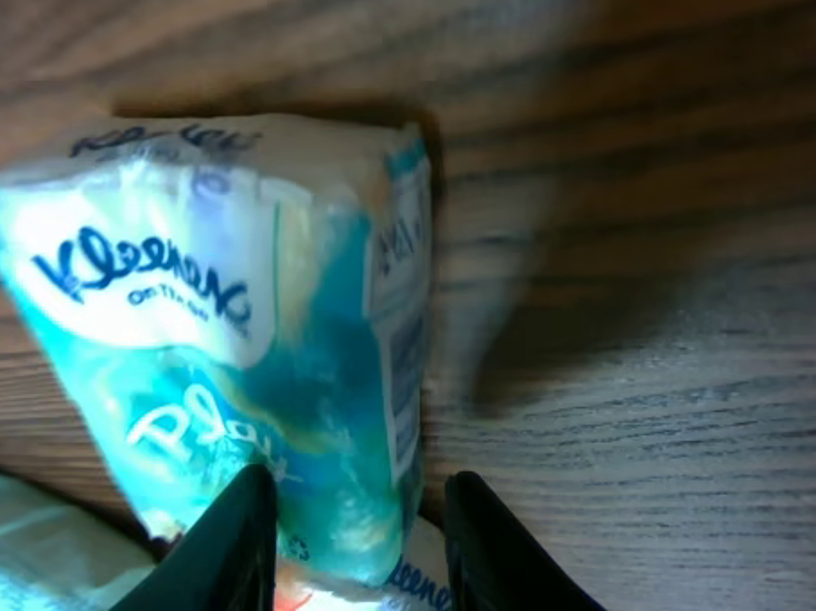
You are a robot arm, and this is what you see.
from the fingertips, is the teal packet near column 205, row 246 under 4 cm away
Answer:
No.
